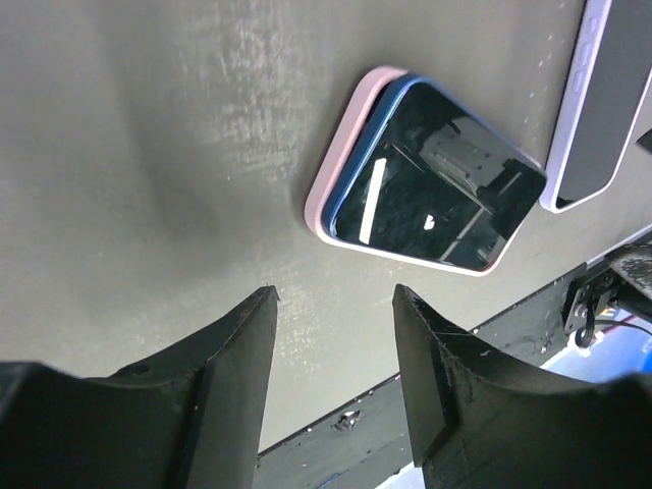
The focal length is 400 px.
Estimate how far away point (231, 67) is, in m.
0.128
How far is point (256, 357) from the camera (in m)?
0.113
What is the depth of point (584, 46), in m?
0.213
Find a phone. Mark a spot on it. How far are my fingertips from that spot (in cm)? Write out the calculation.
Where the fingertips would meet: pixel (333, 296), depth ≈ 14.9 cm
Phone: pixel (433, 193), depth ≈ 18.1 cm
Forward = object depth - fingertip depth = 18.1 - 14.9 = 3.2 cm
Right of the fingertips ≈ 4.6 cm
Down from the fingertips ≈ -4.3 cm
Straight-line distance = sqrt(forward^2 + right^2 + down^2) = sqrt(3.2^2 + 4.6^2 + (-4.3)^2) = 7.1 cm
